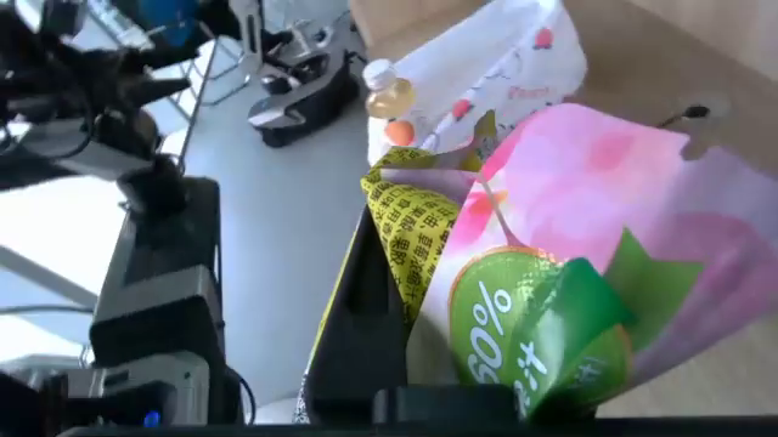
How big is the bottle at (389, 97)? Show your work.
Actual size ≈ 7.2 cm
Endpoints: (386, 60), (392, 118)
Apparent size = √((392 - 386)² + (118 - 60)²) = 58 px
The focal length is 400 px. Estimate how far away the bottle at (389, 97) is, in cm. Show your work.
Depth = focal length × actual size / apparent size = 400 × 7.2 / 58 = 49.7 cm
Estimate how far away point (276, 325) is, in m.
1.38
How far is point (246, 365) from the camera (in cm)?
133.5
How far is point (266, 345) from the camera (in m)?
1.34
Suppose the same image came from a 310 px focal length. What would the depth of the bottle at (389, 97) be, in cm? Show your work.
Depth = focal length × actual size / apparent size = 310 × 7.2 / 58 = 38.5 cm
